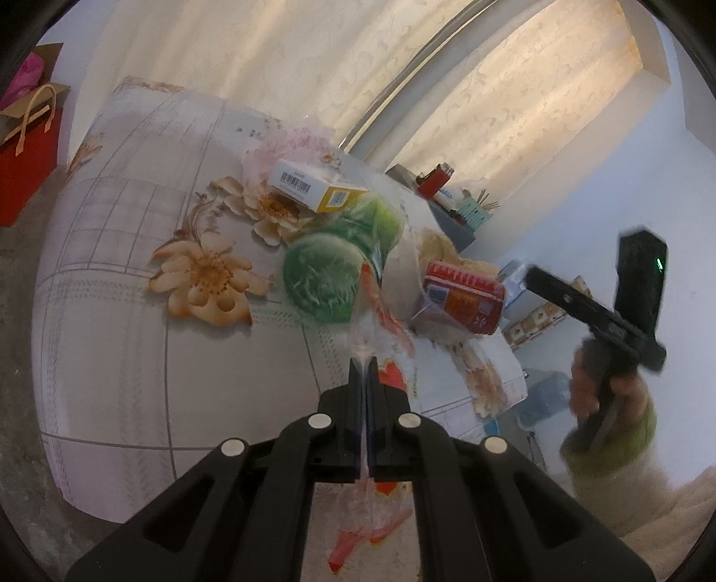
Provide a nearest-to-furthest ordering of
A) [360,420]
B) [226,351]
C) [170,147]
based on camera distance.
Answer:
[360,420] → [226,351] → [170,147]

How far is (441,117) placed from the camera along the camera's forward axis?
1.007 m

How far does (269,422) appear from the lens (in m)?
0.138

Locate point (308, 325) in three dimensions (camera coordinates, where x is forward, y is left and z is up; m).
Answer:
(0.200, 0.036, -0.017)

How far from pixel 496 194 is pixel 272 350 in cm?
165.9

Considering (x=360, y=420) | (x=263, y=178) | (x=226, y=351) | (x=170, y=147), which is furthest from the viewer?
(x=263, y=178)

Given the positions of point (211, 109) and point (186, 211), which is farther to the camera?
point (211, 109)

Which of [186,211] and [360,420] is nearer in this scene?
[360,420]

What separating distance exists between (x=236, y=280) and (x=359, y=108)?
107.1 centimetres

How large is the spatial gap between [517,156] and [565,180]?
33.5 cm

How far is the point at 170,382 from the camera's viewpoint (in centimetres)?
11.5

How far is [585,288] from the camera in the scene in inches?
48.01

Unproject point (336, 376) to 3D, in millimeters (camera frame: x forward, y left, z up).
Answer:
(189, 14, -52)

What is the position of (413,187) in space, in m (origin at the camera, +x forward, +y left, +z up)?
(1.114, -0.245, 0.501)

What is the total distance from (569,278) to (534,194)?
2.047 ft

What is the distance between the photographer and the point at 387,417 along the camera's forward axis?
84mm

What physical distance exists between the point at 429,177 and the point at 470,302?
40.18 inches

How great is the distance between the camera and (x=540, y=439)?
4.443 ft

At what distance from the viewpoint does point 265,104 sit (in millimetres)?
772

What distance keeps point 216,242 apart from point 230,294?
48mm

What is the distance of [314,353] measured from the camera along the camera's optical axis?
190mm

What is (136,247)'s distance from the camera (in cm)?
13.7

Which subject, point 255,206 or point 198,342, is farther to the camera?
point 255,206
